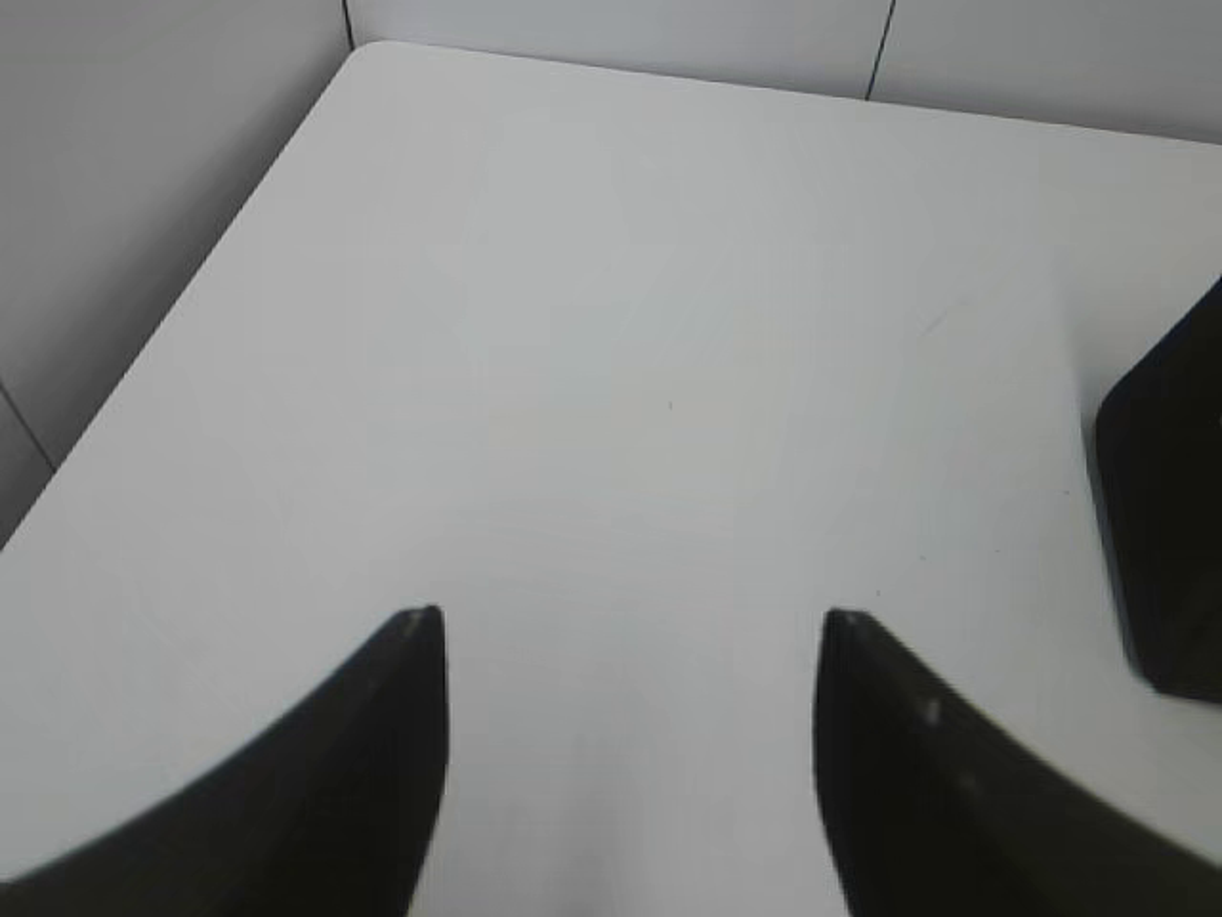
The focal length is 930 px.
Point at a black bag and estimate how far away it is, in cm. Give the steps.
Pixel: (1165, 518)
Opposite edges: (1155, 346), (1155, 688)
Size in pixels = 688 − 346 = 342 px
True size ≈ 13.4 cm
Distance from the camera = focal length × true size ÷ size in pixels = 930 × 13.4 ÷ 342 = 36.4 cm
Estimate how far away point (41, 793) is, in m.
0.284
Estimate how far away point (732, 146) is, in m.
0.560
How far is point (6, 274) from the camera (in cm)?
37.7
